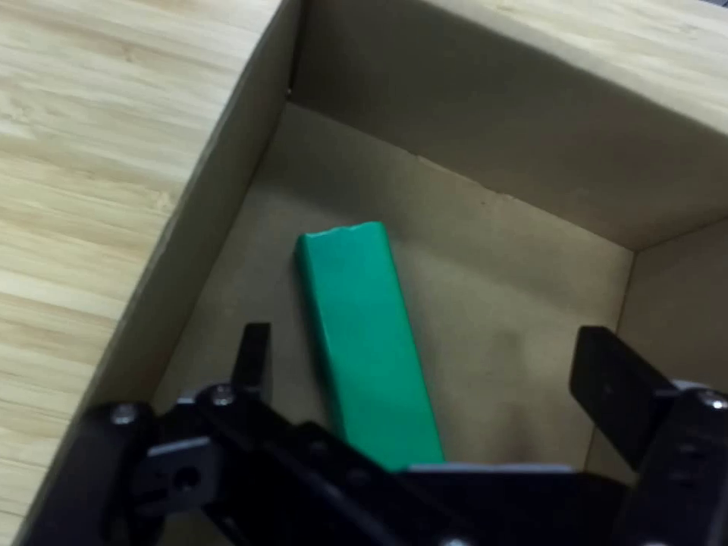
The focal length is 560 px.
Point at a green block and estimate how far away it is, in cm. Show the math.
Pixel: (381, 408)
Edge pixels: (321, 361), (412, 338)
Span in the image = sqrt((412 - 321)^2 + (361 - 338)^2) = 94 px
Actual span ≈ 2.9 cm
Depth = focal length * actual span / span in the image = 560 * 2.9 / 94 = 17.3 cm
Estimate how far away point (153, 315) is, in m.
0.131
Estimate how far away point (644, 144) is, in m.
0.153
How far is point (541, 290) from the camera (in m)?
0.198
